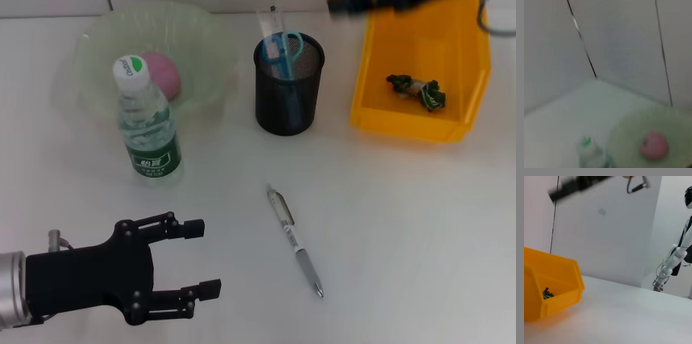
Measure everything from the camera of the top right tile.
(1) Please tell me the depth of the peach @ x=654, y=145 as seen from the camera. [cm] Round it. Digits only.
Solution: 48
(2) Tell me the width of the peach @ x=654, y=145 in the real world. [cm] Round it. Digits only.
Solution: 6
